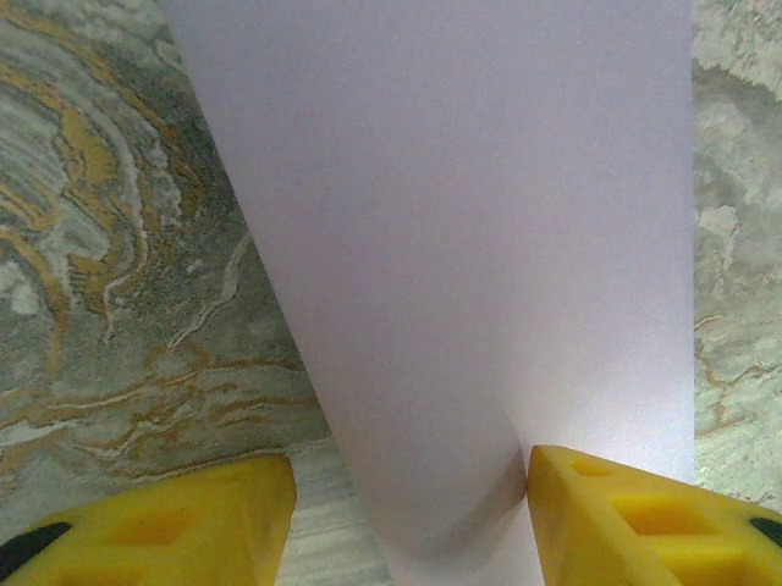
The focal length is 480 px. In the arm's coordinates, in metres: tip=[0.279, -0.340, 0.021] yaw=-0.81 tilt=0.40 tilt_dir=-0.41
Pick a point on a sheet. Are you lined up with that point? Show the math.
Sheet: at (464, 220)
Spot straight below the gripper: (399, 467)
Error right in the image: about 0.010 m
Error up in the image: about 0.048 m
Image right, in the arm's axes = (cos(yaw), sin(yaw)) = (cos(-0.81), sin(-0.81)) = (0.689, -0.724)
Image up, in the arm's axes = (-sin(yaw), cos(yaw)) = (0.724, 0.689)
Move = error right * image right + error up * image up = 0.010 * (0.689, -0.724) + 0.048 * (0.724, 0.689) = (0.042, 0.026) m
New position = tip + move = (0.279, -0.340) + (0.042, 0.026) = (0.321, -0.314) m
Distance to move = sqrt(0.042^2 + 0.026^2) = 0.049 m
Lined up (within 0.02 m)? 0.049 >= 0.02, so no
